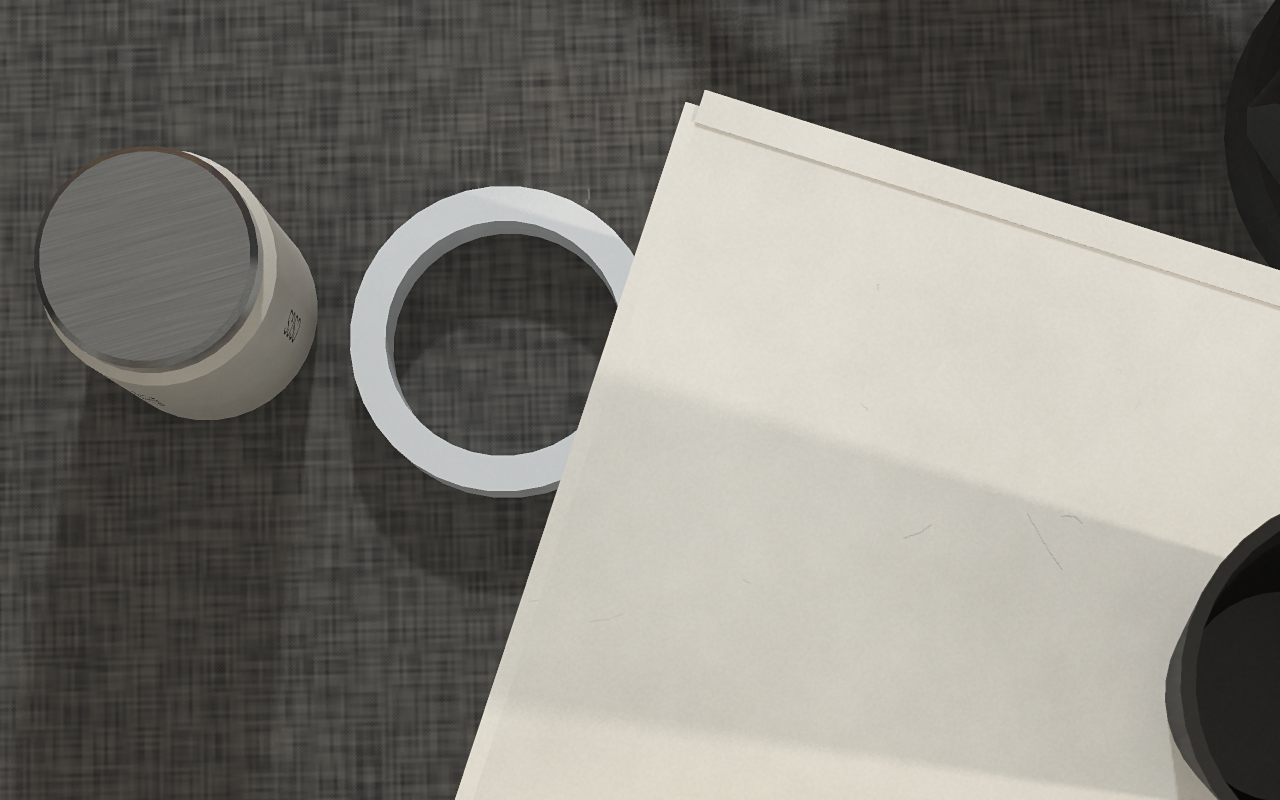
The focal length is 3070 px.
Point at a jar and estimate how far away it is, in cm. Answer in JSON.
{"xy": [175, 283], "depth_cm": 89.1}
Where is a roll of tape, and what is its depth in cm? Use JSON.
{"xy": [398, 280], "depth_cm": 98.4}
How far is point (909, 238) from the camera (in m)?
0.722
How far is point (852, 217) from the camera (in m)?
0.723
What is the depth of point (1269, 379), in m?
0.715
